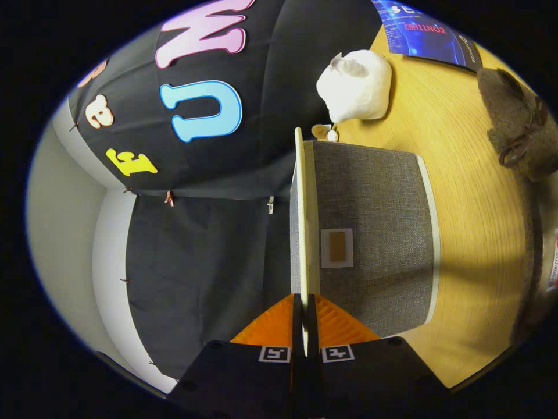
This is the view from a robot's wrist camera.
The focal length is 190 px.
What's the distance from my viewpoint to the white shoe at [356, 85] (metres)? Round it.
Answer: 0.22m
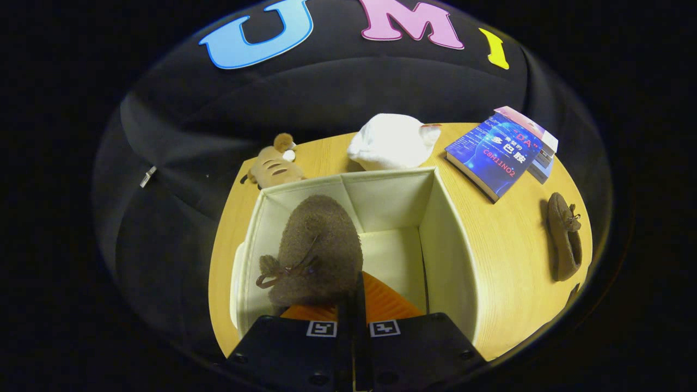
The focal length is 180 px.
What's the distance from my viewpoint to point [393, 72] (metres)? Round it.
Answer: 0.37m
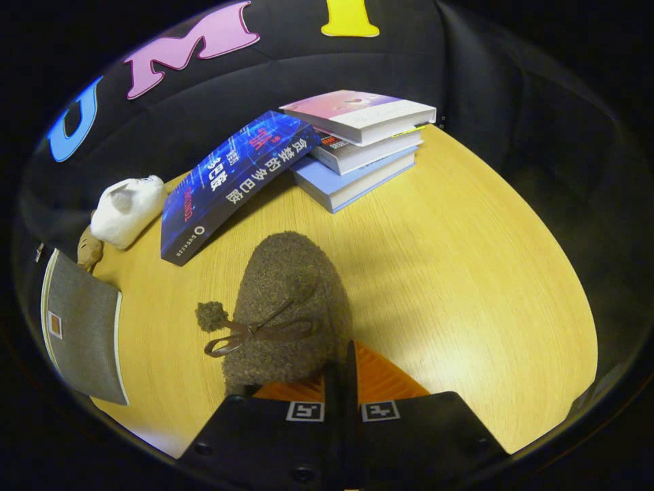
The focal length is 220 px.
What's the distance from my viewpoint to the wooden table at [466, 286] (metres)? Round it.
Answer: 0.18m
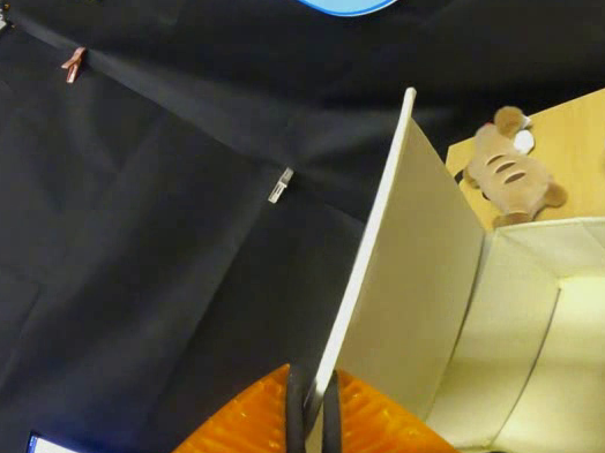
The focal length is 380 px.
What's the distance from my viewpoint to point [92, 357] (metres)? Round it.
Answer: 0.74m
